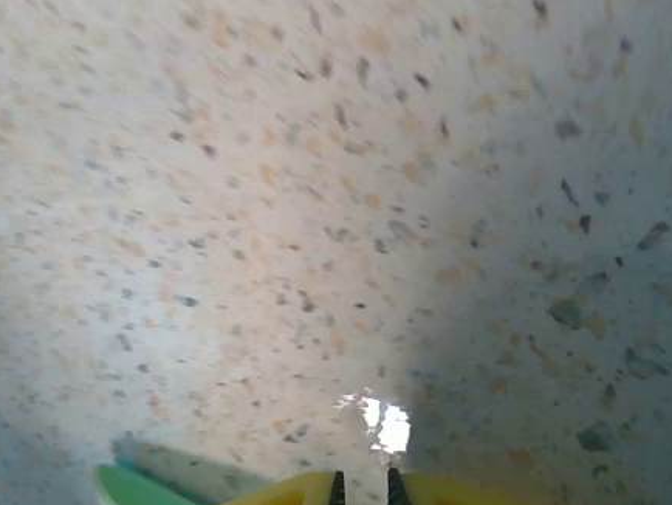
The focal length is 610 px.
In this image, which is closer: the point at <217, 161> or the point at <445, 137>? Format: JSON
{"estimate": "point at <445, 137>"}
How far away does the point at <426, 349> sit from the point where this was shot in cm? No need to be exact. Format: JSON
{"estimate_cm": 9}
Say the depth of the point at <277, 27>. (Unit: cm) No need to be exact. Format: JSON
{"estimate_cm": 9}
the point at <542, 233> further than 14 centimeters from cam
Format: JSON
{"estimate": false}
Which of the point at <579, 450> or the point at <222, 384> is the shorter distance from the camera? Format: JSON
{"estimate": "point at <579, 450>"}
